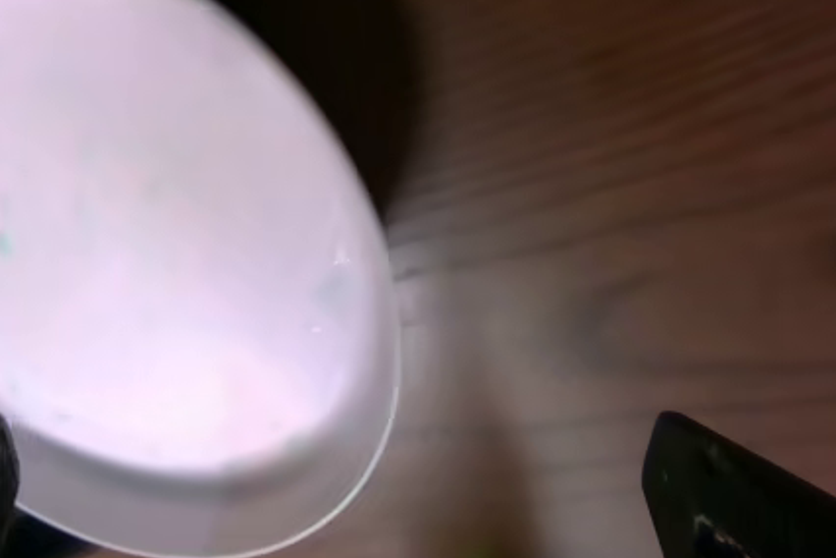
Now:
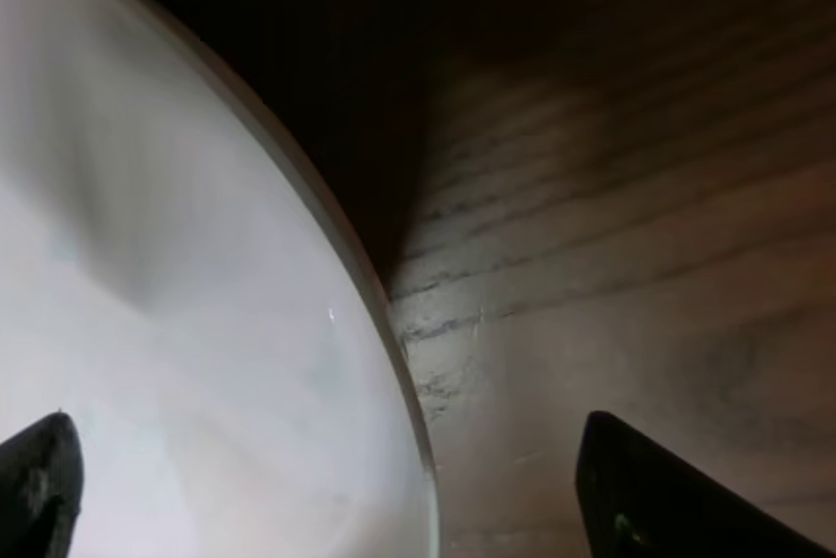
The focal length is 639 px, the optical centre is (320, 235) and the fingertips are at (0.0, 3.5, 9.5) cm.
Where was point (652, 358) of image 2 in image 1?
[546, 306]
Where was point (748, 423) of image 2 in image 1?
[603, 356]
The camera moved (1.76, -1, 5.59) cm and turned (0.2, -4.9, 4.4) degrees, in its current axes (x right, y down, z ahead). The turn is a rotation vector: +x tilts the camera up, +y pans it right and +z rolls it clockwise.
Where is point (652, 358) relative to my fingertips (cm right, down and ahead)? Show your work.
Match in image 1: (546, 306)
Lens distortion: small
With the camera's turn undone = (546, 306) rotated by (-0.2, 4.9, -4.4) degrees = (615, 290)
Disparity in y = 290 - 358 = -68 px
Pixels from centre = 290 - 235 = 55 px
Depth = (focal length * move down - pixels from centre * move ahead) / disparity = (639 * (-1) - 55 * 5.59) / (-68) = (-639 - 307.45) / (-68) = -946.45 / (-68) = 13.9 cm
Right of the camera = (x - centre x) * depth / focal length = (652 - 320) * 13.9 / 639 = 7.2 cm
Down from the camera = (y - centre y) * depth / focal length = (358 - 235) * 13.9 / 639 = 2.7 cm
Offset = (right, down, depth) - fingertips = (7.2, 2.7, 13.9) - (0.0, 3.5, 9.5) = (7.2, -0.8, 4.4) cm
Would closing now pinch that exact spot? no
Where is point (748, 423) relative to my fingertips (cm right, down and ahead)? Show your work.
Match in image 1: (603, 356)
Lens distortion: small
With the camera's turn undone = (603, 356) rotated by (-0.2, 4.9, -4.4) degrees = (680, 338)
Disparity in y = 338 - 423 = -85 px
Pixels from centre = 338 - 235 = 103 px
Depth = (focal length * move down - pixels from centre * move ahead) / disparity = (639 * (-1) - 103 * 5.59) / (-85) = (-639 - 575.77) / (-85) = -1214.77 / (-85) = 14.3 cm
Right of the camera: about 9.7 cm
Down from the camera: about 4.3 cm
Offset = (right, down, depth) - fingertips = (9.7, 4.3, 14.3) - (0.0, 3.5, 9.5) = (9.7, 0.8, 4.8) cm
Would closing now pinch that exact spot? no
